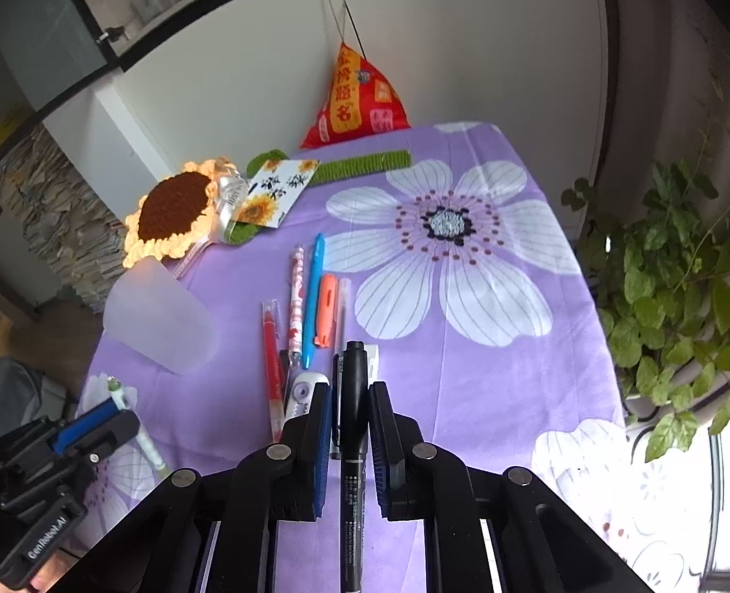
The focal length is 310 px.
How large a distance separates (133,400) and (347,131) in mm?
488

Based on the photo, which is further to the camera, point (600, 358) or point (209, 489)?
point (600, 358)

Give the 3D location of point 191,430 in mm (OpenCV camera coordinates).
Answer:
(-149, 116, 224)

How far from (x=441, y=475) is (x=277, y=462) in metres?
0.04

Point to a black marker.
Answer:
(355, 421)

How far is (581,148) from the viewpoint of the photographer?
0.58 m

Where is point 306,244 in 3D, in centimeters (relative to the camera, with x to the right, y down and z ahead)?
(-6.0, -5.4, 31.9)

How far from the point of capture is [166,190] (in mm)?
347

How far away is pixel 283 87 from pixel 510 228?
532 mm

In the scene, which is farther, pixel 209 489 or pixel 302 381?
pixel 302 381

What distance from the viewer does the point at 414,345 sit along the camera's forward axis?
225mm

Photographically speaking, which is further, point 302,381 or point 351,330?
point 351,330

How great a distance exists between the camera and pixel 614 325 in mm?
371

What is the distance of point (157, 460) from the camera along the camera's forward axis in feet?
0.49

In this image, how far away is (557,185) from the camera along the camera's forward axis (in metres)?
0.68

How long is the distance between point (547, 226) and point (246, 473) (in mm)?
296

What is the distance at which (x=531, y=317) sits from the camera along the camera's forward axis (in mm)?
210

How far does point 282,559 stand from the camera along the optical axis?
0.15 m
